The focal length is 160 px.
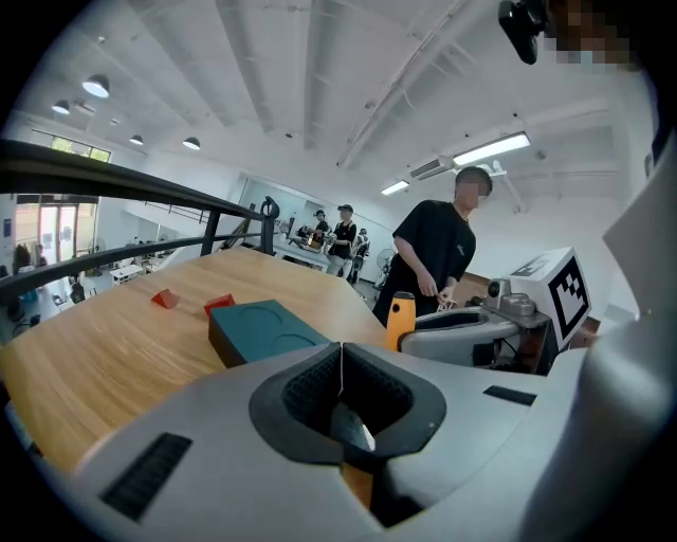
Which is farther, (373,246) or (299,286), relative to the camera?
(373,246)

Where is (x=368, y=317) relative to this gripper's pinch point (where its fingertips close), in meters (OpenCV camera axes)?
(0.115, 0.149, 0.539)

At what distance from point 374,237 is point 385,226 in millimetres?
577

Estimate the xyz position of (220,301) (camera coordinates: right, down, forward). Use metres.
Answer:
(-0.253, 0.069, 0.292)

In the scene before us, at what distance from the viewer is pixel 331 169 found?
4.640 metres

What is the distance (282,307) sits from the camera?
33.7 centimetres

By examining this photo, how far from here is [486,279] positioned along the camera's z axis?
8.551ft

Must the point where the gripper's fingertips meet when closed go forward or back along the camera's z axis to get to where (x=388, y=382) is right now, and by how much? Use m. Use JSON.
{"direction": "back", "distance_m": 0.047}

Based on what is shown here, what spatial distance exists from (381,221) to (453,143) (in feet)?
11.266

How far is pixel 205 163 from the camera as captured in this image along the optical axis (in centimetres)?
361.0

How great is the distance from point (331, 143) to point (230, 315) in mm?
5063

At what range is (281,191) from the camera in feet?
15.643

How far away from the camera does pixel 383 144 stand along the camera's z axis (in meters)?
3.092

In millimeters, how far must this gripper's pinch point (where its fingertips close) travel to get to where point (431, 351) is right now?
68

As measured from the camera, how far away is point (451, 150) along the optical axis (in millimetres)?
2222

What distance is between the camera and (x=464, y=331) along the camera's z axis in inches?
3.98

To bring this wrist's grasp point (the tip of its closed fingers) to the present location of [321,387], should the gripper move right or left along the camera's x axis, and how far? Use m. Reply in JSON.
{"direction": "left", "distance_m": 0.019}

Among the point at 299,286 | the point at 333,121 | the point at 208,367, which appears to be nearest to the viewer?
the point at 208,367

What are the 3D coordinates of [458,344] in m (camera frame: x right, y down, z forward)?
(0.090, 0.057, 0.098)

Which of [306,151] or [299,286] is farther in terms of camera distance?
[306,151]

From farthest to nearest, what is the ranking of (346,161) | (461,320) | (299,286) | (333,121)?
1. (346,161)
2. (333,121)
3. (299,286)
4. (461,320)

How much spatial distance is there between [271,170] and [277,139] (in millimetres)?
1028

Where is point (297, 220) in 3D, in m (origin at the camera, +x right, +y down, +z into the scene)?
(-1.374, -1.598, 5.068)

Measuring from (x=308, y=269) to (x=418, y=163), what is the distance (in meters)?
3.834

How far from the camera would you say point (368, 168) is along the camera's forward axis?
4.375 m

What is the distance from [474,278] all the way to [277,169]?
6032 mm

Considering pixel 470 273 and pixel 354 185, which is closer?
pixel 470 273
